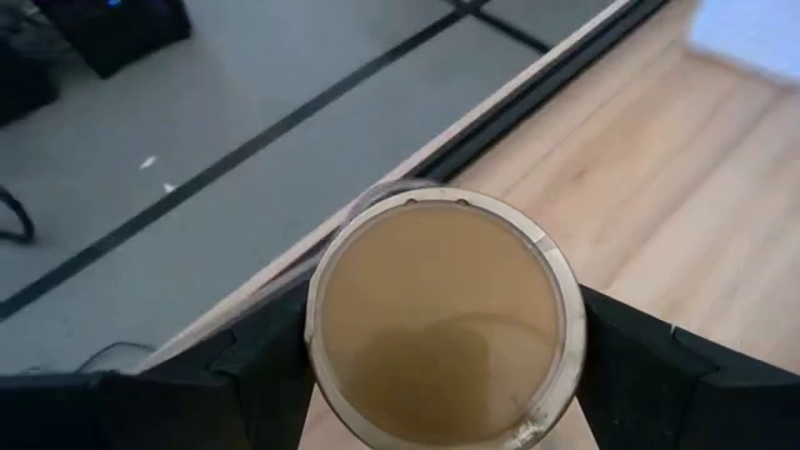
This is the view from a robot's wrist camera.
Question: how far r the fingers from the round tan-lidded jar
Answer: 2.0 cm.

